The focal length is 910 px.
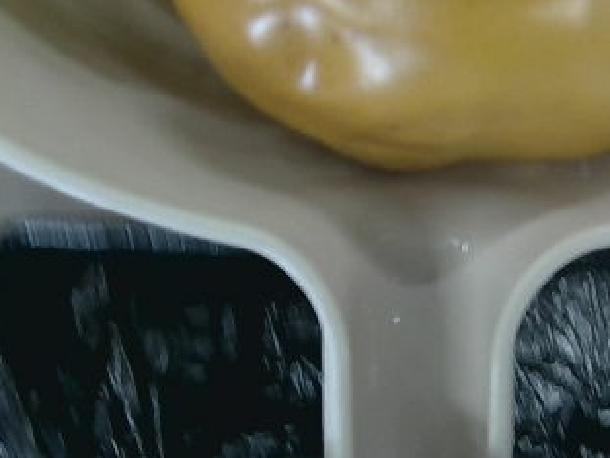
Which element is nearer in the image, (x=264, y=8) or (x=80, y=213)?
(x=264, y=8)

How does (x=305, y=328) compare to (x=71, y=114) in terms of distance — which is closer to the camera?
(x=71, y=114)

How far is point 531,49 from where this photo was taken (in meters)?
0.185

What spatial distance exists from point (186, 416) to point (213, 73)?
17.2cm

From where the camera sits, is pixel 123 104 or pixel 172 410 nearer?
pixel 123 104

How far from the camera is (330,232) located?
0.173m

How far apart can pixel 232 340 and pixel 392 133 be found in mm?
171

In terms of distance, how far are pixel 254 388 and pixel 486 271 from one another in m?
0.197

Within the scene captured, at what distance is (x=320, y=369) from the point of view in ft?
1.116

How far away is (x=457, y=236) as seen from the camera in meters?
0.174

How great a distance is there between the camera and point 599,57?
18.6 centimetres

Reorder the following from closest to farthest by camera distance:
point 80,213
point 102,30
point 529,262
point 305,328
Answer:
point 529,262, point 102,30, point 305,328, point 80,213

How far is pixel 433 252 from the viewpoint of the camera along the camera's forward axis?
0.567ft

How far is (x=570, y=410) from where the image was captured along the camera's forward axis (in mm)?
339

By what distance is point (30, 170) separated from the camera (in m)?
0.153

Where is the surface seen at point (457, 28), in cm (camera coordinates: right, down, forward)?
(3.0, -4.0, 18.4)

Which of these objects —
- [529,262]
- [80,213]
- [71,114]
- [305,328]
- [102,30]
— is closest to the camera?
[529,262]

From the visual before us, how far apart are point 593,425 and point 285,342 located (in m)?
0.121

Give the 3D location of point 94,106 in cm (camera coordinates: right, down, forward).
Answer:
(-4.3, -2.5, 19.3)

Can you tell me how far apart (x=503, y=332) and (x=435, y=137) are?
0.054 meters

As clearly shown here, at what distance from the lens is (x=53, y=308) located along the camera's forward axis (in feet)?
1.155

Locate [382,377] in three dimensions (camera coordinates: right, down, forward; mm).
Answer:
(14, 26, 161)

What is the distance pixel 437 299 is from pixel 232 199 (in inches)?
1.69
